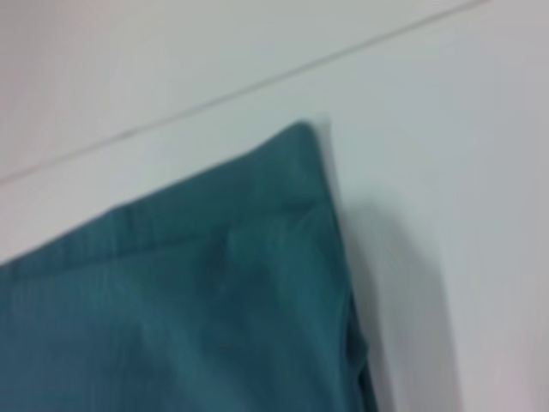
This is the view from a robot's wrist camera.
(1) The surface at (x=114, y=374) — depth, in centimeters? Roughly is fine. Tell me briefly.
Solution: The surface at (x=114, y=374) is at a depth of 33 centimeters.
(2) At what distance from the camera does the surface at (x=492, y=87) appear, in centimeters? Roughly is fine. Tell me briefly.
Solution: The distance between the lens and the surface at (x=492, y=87) is 30 centimeters.
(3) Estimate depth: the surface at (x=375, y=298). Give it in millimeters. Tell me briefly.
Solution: The surface at (x=375, y=298) sits 276 millimeters from the camera.
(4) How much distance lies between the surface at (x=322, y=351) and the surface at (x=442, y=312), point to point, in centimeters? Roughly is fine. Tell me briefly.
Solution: The distance separating the surface at (x=322, y=351) and the surface at (x=442, y=312) is roughly 6 centimeters.
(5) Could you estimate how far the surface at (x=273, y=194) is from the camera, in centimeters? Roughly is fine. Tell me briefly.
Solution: In this image, the depth of the surface at (x=273, y=194) is roughly 33 centimeters.
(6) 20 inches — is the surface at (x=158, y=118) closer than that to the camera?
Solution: Yes.
